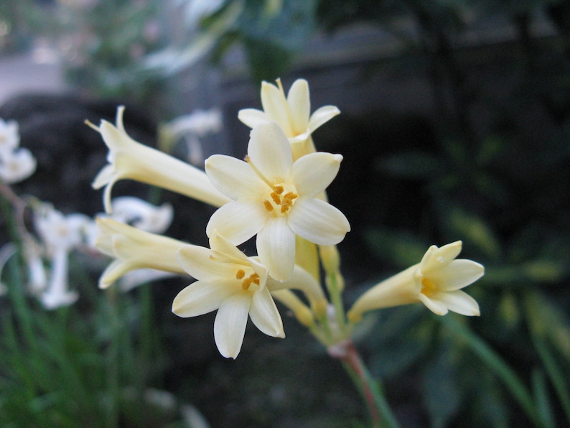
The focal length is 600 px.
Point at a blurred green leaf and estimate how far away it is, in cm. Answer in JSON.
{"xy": [470, 230], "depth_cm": 34.1}
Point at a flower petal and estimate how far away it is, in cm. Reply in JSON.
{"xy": [232, 324], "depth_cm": 13.1}
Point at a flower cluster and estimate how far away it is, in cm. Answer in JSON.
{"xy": [276, 226], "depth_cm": 13.0}
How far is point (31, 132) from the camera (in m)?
0.357
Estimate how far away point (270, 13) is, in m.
0.307
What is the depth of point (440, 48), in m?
0.423
